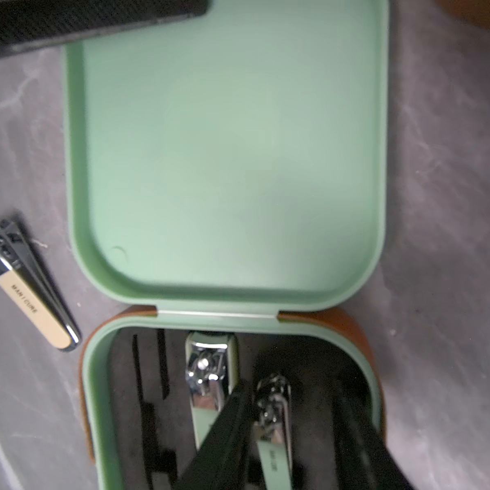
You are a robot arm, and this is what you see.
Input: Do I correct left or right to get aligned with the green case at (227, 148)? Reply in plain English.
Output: Relative to the end effector, the green case at (227, 148) falls on the left.
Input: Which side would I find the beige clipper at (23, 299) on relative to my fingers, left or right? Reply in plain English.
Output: The beige clipper at (23, 299) is positioned to the gripper's left.
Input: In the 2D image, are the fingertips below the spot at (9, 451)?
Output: No.
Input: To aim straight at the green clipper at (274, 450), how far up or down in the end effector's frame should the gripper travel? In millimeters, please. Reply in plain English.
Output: In gripper coordinates, the vertical delta from the gripper's pointing axis to the green clipper at (274, 450) is 25mm down.
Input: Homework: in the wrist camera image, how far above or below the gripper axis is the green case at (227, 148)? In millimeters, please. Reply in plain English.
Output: The TCP, moving up or down in the tool frame to center on the green case at (227, 148), needs to go 73mm up.
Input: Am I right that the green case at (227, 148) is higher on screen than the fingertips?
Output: Yes.
